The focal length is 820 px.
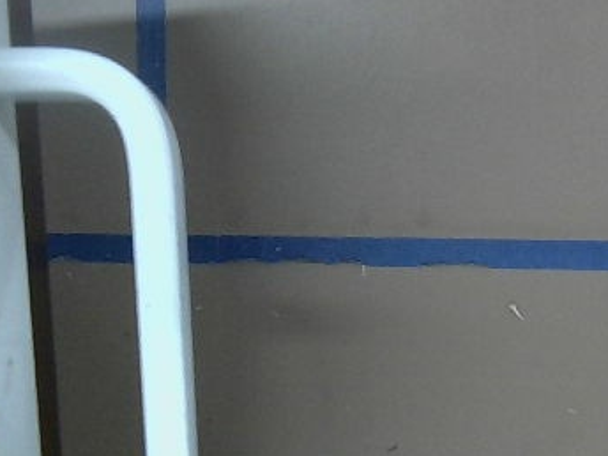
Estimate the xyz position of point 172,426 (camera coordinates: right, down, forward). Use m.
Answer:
(-0.022, 0.034, 0.138)

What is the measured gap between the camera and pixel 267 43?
276mm

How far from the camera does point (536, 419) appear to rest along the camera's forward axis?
27.0cm

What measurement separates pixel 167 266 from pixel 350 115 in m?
0.148

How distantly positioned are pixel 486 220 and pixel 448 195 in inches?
0.60

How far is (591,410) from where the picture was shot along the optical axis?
0.269m

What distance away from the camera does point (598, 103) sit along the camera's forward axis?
0.266m

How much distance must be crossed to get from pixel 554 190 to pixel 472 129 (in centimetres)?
3.3

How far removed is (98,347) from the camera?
28.3cm

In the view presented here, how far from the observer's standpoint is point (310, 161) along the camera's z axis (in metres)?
0.275

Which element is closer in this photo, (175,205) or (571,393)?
(175,205)

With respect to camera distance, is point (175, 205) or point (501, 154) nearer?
point (175, 205)

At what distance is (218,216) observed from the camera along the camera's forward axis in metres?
0.278

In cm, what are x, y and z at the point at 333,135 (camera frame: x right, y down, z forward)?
(1.0, -3.1, 27.4)

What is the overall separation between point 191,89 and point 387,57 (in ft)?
0.216

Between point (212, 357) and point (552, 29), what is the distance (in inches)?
6.13

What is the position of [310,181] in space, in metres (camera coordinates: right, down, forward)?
(0.002, -0.015, 0.275)

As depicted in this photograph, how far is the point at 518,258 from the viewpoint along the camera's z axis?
26.9 centimetres

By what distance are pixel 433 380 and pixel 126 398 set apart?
0.106 m

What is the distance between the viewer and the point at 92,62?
0.446ft
